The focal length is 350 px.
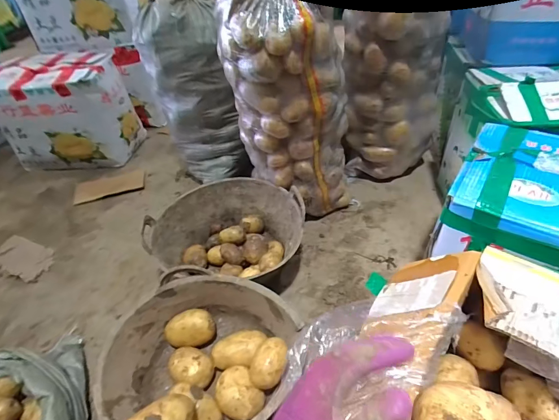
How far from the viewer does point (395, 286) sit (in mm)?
558

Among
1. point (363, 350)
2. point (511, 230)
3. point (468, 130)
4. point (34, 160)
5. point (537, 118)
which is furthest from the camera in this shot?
point (34, 160)

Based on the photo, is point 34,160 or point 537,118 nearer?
point 537,118

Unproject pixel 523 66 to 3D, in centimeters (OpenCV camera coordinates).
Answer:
(66.6, -38.7, 94.4)

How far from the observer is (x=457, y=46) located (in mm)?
1167

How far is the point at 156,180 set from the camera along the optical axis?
1.428m

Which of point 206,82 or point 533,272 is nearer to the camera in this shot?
point 533,272

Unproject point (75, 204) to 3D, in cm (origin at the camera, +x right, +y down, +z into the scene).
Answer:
(-76.0, -1.7, 134.0)

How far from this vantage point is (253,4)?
2.516 feet

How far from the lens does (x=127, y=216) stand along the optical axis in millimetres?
1259

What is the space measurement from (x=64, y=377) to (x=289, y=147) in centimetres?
73.9

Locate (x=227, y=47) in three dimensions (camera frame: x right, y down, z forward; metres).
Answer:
(-0.116, -0.364, 0.816)

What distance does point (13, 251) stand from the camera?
3.631 ft

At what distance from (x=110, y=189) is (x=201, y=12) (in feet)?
2.424

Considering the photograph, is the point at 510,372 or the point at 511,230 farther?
the point at 511,230

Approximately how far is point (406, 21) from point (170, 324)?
92.0cm

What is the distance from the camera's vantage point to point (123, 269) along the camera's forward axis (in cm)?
107.2

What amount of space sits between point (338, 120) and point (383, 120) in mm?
225

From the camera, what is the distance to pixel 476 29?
1.005 metres

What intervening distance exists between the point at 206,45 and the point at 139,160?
69.1cm

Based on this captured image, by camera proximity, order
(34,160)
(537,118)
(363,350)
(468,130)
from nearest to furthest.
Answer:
(363,350), (537,118), (468,130), (34,160)

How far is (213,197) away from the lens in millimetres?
1092

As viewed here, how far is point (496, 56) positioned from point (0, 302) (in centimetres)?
157.4
